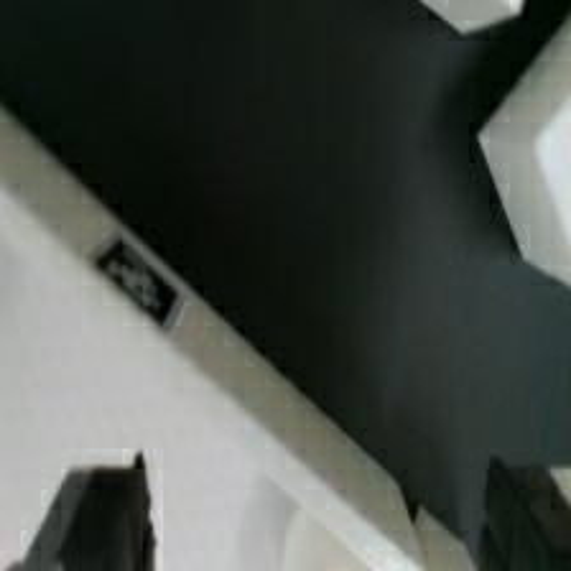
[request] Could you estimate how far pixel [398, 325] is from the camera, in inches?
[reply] 5.6 inches.
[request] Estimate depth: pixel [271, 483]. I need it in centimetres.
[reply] 14.4 centimetres.
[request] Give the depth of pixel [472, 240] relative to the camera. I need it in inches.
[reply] 5.5 inches.
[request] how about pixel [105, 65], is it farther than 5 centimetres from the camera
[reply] Yes.
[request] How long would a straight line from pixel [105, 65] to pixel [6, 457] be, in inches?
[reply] 3.2 inches.
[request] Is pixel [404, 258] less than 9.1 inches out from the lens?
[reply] Yes.
